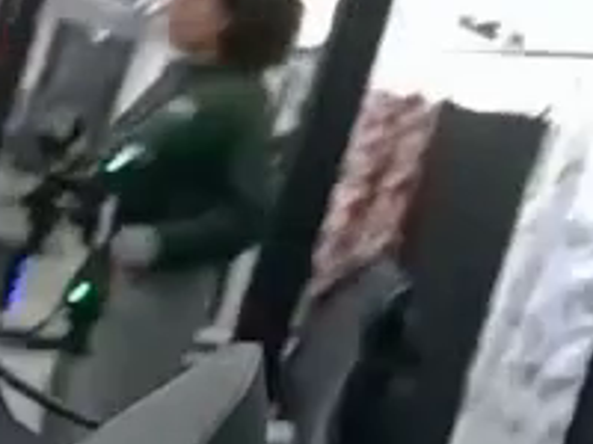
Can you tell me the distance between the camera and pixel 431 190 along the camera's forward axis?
4.211 meters

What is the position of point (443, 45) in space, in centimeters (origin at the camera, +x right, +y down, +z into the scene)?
(68.5, -81.5, 442.1)

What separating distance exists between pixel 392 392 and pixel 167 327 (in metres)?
0.634

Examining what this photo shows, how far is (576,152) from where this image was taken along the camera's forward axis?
123.13 inches

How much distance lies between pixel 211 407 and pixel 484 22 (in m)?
4.414

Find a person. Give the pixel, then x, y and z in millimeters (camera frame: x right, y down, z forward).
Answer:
(188,131), at (-235, -200, 2158)

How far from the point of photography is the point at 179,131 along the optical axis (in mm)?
2158

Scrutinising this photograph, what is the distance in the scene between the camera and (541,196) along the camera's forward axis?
3.270 m

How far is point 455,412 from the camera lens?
3.393m

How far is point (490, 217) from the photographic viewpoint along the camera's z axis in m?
3.614

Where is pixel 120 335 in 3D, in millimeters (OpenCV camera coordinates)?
(-374, 245, 2093)

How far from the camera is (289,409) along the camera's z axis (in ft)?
7.692

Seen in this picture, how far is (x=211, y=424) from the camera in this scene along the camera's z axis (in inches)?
3.29

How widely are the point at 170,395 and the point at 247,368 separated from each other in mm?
11
